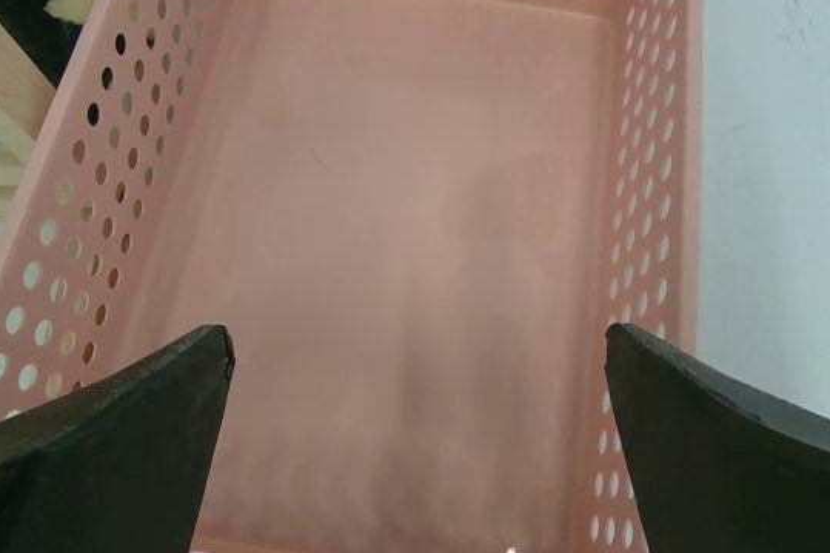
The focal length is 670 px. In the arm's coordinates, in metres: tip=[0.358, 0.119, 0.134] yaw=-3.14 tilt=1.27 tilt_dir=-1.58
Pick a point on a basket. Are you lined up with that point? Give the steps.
Basket: pixel (364, 167)
Where the gripper would land if lowered straight down: (409, 417)
Error right in the image: about -0.022 m
Error up in the image: about 0.111 m
Image right, in the arm's axes = (cos(yaw), sin(yaw)) = (cos(-3.14), sin(-3.14)) = (-1.000, -0.002)
Image up, in the arm's axes = (-sin(yaw), cos(yaw)) = (0.002, -1.000)
Move = error right * image right + error up * image up = -0.022 * (-1.000, -0.002) + 0.111 * (0.002, -1.000) = (0.022, -0.111) m
Target = tip + move = (0.358, 0.119) + (0.022, -0.111) = (0.380, 0.008) m
Length of the move = sqrt(0.022^2 + (-0.111)^2) = 0.113 m
Lined up (within 0.02 m)? 0.113 >= 0.02, so no
